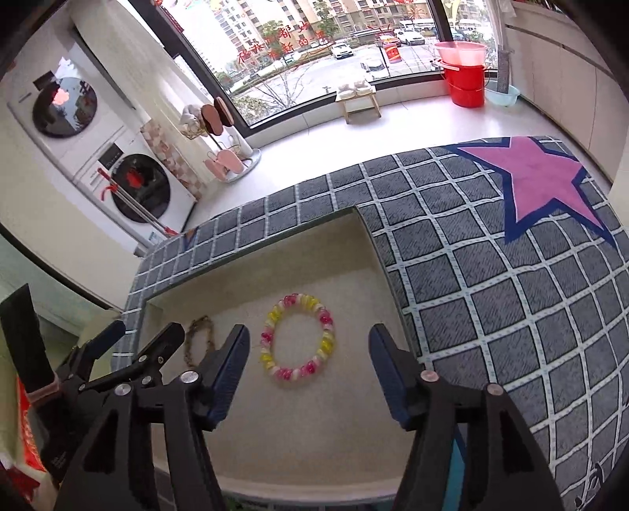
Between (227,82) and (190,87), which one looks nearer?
(190,87)

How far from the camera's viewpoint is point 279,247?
8.56 inches

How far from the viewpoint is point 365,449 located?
12.4cm

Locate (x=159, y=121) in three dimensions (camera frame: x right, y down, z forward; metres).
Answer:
(-1.064, -1.052, 1.251)

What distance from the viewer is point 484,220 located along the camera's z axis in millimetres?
170

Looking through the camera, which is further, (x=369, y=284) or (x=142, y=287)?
(x=142, y=287)

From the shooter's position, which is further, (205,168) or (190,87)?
(205,168)

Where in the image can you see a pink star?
(539, 177)

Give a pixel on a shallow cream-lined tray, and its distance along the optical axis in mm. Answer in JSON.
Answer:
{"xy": [354, 252], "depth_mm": 203}

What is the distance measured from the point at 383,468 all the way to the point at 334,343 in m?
0.10

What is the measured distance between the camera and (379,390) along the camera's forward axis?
14.3 cm

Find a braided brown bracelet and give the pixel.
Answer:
(199, 341)

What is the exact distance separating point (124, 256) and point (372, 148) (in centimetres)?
137.4

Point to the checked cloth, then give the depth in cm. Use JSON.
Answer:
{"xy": [491, 275], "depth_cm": 14.6}

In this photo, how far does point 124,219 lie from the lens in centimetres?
109.4

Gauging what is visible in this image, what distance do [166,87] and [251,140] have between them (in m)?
0.86

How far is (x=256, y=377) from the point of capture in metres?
0.18

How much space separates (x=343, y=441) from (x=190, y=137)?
184.8 cm

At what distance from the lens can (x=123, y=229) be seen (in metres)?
1.10

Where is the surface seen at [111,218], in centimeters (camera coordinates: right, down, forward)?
(-112.2, -28.3, 102.2)

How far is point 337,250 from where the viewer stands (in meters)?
0.21
